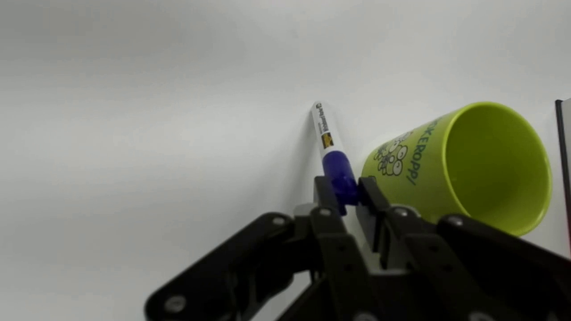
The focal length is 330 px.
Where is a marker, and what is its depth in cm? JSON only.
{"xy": [337, 170], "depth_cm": 18.6}
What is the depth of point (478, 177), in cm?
26.0
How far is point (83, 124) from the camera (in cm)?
22.4
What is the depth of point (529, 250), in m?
0.104
